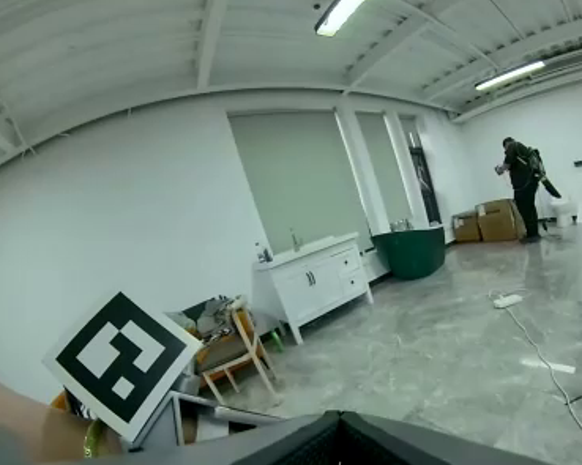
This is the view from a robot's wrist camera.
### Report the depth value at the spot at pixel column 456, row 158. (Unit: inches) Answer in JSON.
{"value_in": 165.3}

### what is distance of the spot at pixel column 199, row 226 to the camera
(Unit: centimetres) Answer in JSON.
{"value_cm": 236.4}

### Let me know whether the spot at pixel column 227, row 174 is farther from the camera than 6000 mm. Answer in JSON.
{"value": false}

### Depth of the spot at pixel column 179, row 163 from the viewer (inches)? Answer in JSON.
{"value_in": 94.8}

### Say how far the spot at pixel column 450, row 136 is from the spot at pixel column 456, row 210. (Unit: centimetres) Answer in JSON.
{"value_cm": 163.1}

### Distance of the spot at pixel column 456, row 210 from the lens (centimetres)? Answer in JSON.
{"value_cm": 393.1}

